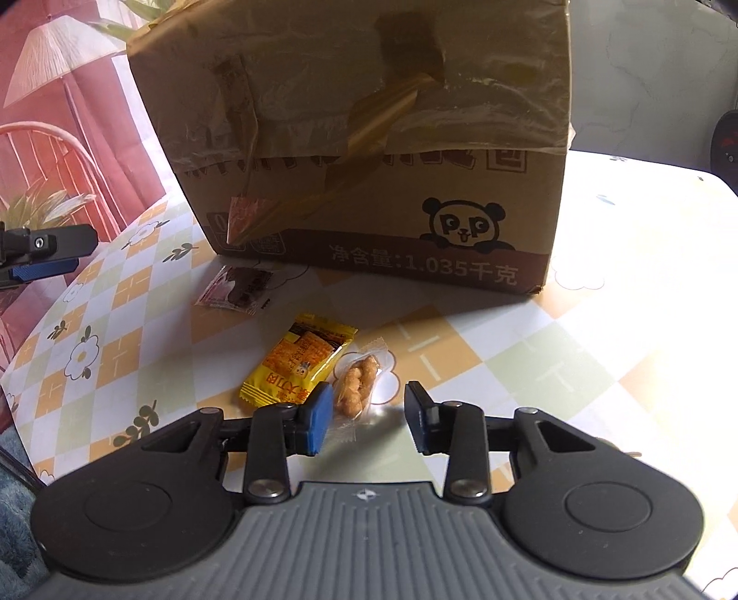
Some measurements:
pixel x=420, y=164-to-pixel x=569, y=202 depth gap	0.101 metres.
pixel x=121, y=295 distance from lens	0.319 metres.
point-to-point distance pixel x=471, y=157–pixel x=420, y=164	0.028 metres.
camera-to-pixel x=262, y=350 distance	0.221 metres.
pixel x=471, y=157 depth from viewpoint	0.158 metres.
pixel x=499, y=84 to pixel x=262, y=350 dist	0.207 metres.
distance from camera to pixel x=574, y=230	0.244 metres.
